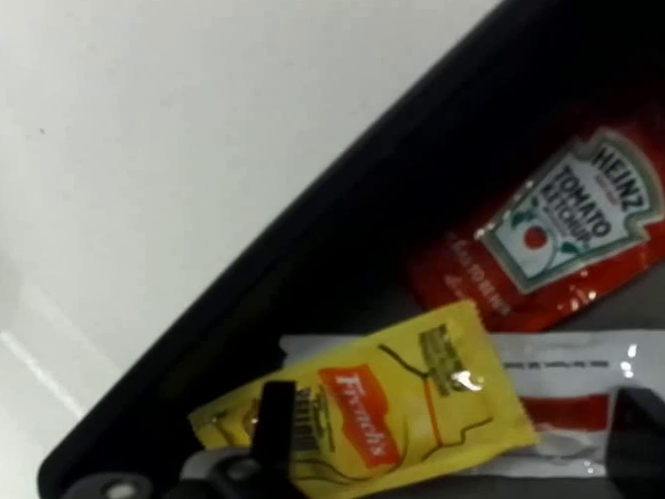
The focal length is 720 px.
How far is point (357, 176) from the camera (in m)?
0.118
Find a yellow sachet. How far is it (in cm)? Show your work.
Pixel: (410, 413)
Opposite edges: (333, 349), (386, 489)
Size in pixels = sqrt((386 - 333)^2 + (489 - 349)^2) = 150 px
Actual size: about 3.3 cm
Depth = focal length * actual size / size in pixels = 720 * 3.3 / 150 = 15.8 cm
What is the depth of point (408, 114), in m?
0.113
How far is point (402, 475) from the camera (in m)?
0.159
